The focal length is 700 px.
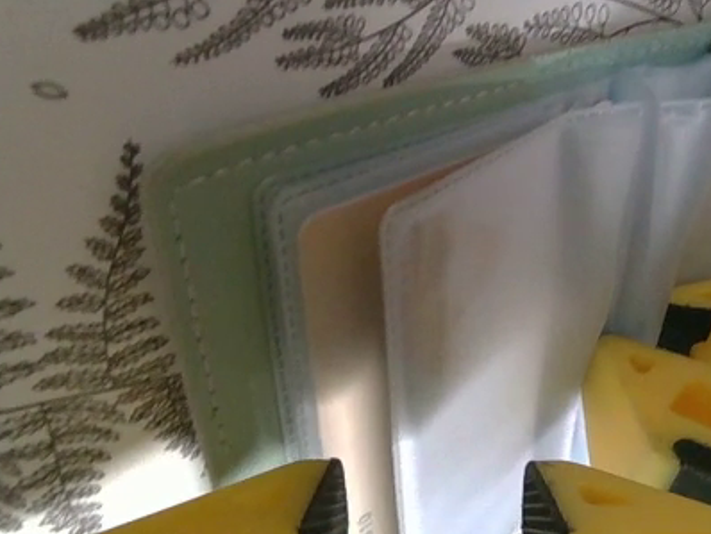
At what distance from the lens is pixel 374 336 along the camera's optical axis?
0.10m

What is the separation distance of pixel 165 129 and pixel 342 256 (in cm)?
2.7

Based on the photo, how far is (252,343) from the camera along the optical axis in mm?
96

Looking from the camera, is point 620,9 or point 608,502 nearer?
point 608,502

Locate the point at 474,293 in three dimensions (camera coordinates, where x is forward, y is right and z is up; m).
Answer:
(0.101, 0.017, -0.004)

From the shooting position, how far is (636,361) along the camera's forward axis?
0.13 meters

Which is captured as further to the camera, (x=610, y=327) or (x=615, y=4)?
(x=610, y=327)

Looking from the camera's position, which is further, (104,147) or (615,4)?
(615,4)

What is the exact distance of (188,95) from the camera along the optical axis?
8.1cm

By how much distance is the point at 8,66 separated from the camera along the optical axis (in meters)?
0.07

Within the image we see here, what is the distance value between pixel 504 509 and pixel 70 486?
3.28 inches

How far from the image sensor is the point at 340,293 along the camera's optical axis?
9.4cm

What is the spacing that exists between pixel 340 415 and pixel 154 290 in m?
0.03

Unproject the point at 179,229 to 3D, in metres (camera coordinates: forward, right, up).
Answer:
(0.087, -0.021, 0.005)

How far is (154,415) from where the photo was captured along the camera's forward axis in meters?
0.10

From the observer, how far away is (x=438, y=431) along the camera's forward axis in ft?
0.36

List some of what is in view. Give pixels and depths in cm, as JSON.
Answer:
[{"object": "tan card", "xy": [349, 343], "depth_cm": 9.9}]

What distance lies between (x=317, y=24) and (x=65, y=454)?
64 millimetres
